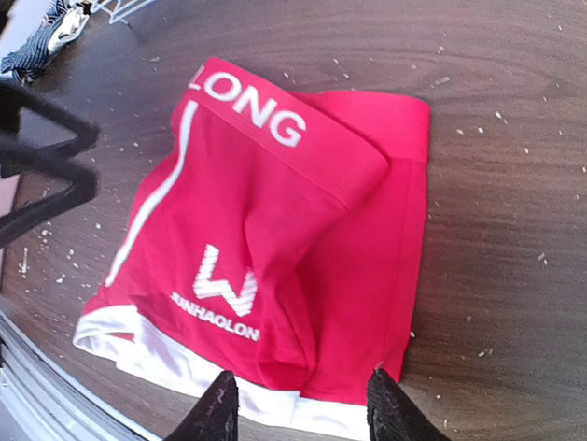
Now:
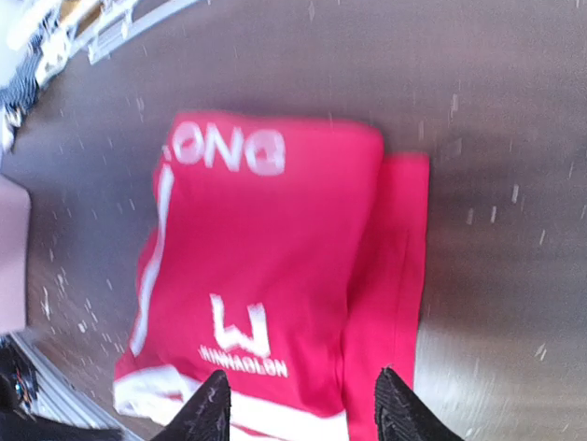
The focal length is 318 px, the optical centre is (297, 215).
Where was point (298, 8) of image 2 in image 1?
out of view
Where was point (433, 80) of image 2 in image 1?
[423, 33]
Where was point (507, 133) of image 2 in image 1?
[486, 70]
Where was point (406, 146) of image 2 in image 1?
[401, 78]
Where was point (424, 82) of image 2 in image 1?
[415, 34]
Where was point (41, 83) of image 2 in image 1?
[52, 49]
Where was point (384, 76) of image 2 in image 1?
[382, 29]
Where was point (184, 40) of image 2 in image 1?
[204, 8]
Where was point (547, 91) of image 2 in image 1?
[518, 43]
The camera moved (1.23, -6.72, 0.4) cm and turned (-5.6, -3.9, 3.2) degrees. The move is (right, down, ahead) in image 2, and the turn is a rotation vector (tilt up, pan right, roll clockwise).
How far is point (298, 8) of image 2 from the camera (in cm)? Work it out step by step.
Same point in image 1: out of view, so can't triangulate
Depth by eye: about 18.8 cm
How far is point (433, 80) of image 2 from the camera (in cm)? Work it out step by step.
Same point in image 1: (423, 33)
Lens distortion: too large to triangulate
Depth by eye: about 15.1 cm
